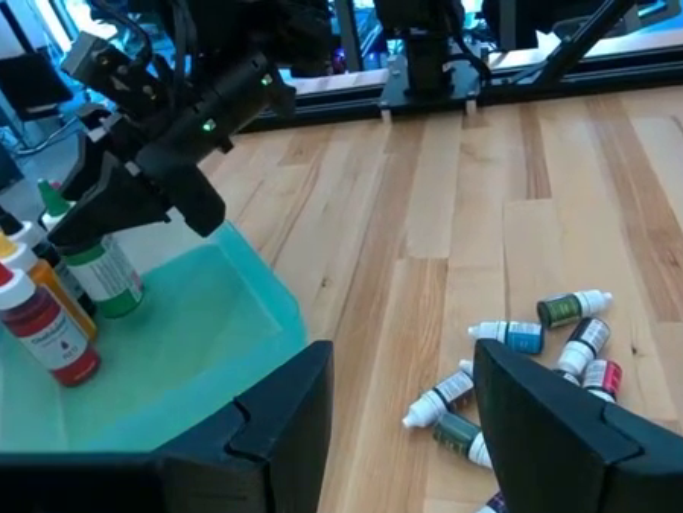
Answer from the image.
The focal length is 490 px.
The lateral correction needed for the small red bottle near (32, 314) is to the left.
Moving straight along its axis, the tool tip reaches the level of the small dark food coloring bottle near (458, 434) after 12.6 cm.
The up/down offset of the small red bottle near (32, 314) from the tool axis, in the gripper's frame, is 8.2 cm down.
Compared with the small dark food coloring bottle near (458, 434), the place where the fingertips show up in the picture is higher.
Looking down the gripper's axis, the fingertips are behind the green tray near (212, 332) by 25.9 cm.
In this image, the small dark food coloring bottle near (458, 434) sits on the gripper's right.
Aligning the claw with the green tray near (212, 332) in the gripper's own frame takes 13.1 cm to the left and 12.0 cm down.
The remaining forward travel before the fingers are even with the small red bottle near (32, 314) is 21.0 cm.
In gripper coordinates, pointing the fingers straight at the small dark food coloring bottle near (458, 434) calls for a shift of 4.2 cm to the right and 11.6 cm down.
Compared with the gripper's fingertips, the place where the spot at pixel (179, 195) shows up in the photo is higher.
